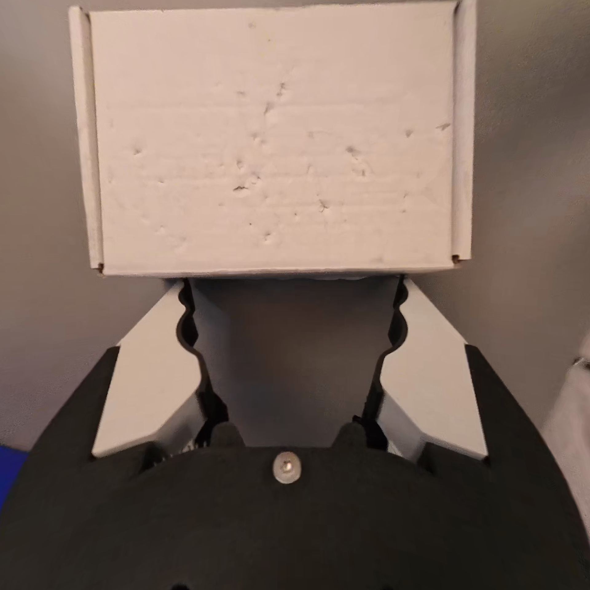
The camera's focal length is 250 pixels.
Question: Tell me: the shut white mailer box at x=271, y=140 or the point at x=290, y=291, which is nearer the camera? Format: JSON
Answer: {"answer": "shut white mailer box at x=271, y=140"}

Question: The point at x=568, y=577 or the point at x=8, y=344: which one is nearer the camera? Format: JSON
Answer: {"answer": "point at x=568, y=577"}

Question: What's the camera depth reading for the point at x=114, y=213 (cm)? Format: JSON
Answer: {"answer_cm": 9.7}

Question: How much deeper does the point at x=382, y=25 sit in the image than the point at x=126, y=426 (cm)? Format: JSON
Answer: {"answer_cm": 3.1}

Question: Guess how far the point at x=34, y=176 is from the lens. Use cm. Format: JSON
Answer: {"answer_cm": 15.2}

